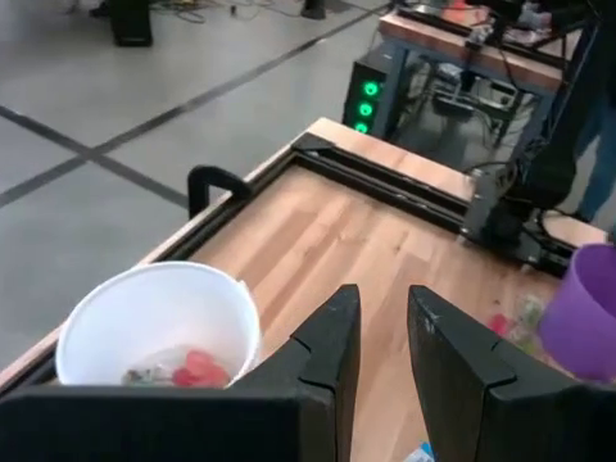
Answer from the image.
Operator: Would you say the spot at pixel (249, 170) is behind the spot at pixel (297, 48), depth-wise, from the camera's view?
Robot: no
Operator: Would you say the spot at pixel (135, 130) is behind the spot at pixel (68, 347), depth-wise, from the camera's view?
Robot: yes
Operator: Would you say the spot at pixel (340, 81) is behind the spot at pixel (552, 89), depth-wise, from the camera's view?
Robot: yes
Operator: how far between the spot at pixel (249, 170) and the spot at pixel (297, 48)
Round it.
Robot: 1.9 m
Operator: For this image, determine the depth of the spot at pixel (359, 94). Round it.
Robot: 2.2 m
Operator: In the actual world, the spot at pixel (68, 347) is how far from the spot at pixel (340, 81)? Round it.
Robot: 3.2 m
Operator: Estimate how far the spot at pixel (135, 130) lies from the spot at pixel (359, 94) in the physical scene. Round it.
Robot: 1.2 m
